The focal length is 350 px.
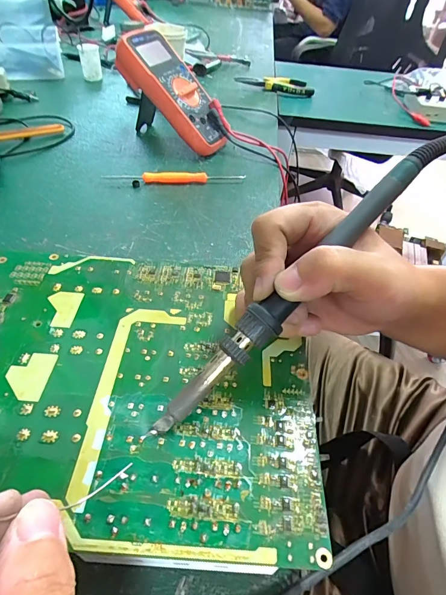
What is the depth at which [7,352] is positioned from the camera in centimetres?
22.5

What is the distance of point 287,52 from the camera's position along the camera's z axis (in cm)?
161.4

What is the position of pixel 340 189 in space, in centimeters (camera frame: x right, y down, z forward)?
(57.3, -52.8, 172.5)

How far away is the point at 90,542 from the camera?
0.524 feet

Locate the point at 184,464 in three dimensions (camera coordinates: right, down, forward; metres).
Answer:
(-0.020, 0.087, 0.185)

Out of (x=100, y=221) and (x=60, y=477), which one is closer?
(x=60, y=477)

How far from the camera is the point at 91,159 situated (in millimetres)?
474

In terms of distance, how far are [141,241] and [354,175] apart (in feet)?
4.742

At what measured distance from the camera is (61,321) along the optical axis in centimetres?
24.3

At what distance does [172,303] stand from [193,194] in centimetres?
21.4

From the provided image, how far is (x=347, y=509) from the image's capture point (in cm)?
41.5

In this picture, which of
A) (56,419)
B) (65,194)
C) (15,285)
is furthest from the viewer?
(65,194)

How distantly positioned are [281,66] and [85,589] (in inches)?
39.02

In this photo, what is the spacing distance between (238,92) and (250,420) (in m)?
0.660

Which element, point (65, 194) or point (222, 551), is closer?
point (222, 551)

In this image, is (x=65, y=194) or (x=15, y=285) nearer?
(x=15, y=285)

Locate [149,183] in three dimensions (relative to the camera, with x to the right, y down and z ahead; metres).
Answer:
(-0.091, -0.140, 0.437)

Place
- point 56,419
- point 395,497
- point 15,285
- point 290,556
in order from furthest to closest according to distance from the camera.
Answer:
point 395,497 > point 15,285 > point 56,419 > point 290,556

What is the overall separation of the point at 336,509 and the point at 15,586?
1.386 feet

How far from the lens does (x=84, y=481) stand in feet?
0.576

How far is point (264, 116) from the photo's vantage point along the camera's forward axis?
1.942ft

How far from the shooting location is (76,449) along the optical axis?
18.7cm

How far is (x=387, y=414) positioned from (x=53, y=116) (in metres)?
0.649
